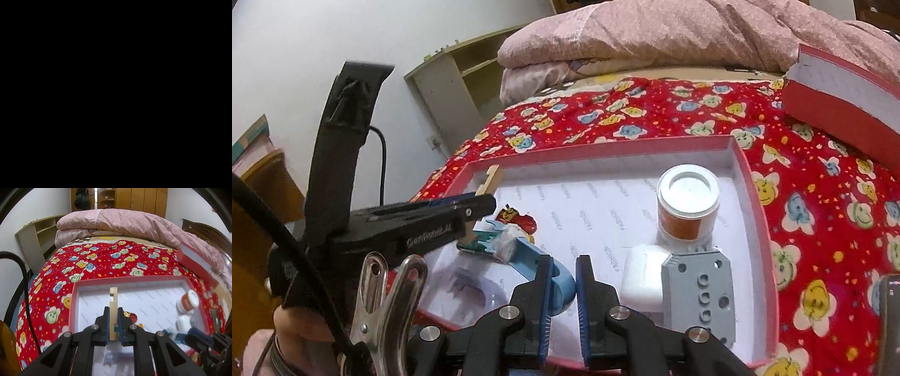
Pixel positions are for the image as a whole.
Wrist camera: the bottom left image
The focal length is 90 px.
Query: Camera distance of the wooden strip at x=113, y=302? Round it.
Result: About 12 cm.
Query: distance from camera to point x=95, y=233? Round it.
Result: About 50 cm.
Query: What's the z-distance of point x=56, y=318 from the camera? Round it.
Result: About 14 cm.
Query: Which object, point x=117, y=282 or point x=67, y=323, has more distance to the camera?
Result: Point x=117, y=282.
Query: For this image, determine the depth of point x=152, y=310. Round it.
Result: About 16 cm.
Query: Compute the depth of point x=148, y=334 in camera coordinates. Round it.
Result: About 7 cm.
